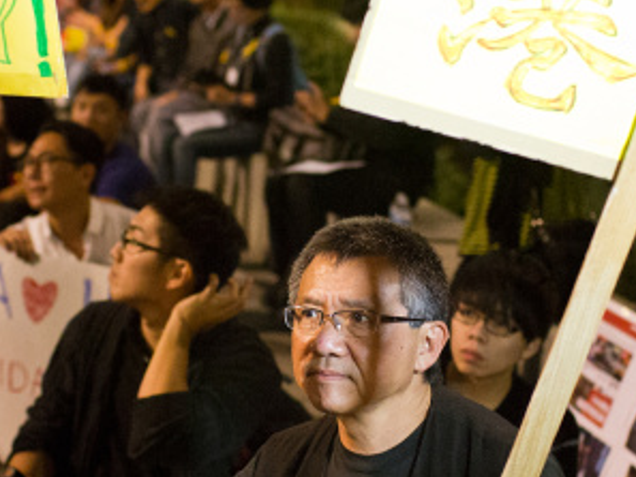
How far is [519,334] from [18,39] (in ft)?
6.09

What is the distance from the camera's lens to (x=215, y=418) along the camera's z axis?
11.1 ft

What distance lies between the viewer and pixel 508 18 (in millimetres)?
2137

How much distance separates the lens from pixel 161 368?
336cm

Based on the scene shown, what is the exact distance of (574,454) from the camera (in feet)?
11.7

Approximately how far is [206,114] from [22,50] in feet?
20.2

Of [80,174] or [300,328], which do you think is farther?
[80,174]

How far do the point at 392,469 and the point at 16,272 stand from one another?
2.86 metres

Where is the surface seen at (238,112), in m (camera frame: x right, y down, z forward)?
(-0.54, -0.86, 8.22)

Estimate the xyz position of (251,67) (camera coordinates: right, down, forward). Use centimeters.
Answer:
(-45, -116, 816)

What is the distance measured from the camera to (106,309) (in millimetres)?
3871

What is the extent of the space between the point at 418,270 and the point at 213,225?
4.99 feet

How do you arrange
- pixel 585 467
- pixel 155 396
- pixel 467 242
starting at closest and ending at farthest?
pixel 155 396 → pixel 585 467 → pixel 467 242

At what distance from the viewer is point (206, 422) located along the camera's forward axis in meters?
3.37

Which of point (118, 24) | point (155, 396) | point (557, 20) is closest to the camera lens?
point (557, 20)

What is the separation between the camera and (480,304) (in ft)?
11.4

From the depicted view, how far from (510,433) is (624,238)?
0.59 meters

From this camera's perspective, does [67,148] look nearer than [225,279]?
No

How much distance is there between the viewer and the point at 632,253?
5.68 m

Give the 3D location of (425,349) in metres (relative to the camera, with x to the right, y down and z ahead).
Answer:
(0.20, 0.21, 2.22)

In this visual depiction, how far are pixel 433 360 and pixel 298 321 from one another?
0.88 ft

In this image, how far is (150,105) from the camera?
8.85 metres

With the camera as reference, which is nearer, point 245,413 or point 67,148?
point 245,413
